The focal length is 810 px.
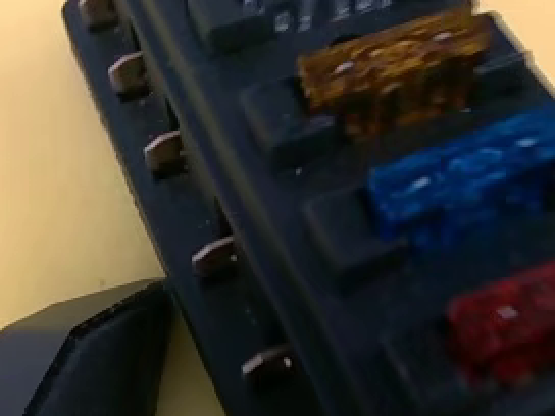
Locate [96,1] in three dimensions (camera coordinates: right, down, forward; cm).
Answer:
(-2.6, -3.0, 12.4)

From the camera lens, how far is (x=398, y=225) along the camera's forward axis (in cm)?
7.6

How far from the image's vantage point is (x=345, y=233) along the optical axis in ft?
0.253

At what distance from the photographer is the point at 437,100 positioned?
91mm

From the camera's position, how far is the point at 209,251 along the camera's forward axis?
0.317 ft

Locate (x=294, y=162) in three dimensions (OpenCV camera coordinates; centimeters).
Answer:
(0.2, -0.5, 8.6)

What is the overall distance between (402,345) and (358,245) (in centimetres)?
1.1

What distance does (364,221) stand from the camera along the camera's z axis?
7.8 cm

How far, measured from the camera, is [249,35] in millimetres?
98

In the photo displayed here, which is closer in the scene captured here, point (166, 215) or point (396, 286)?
point (396, 286)

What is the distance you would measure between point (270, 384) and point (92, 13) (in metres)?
0.064

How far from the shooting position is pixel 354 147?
0.292 feet

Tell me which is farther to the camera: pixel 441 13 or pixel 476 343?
pixel 441 13

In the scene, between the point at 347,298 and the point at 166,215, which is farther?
the point at 166,215

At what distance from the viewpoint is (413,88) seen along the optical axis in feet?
0.293

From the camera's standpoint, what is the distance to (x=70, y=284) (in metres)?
0.111

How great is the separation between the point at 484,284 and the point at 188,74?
0.043 meters

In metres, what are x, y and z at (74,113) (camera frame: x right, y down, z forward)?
(-0.030, -0.014, 0.129)

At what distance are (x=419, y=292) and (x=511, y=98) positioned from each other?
0.104ft
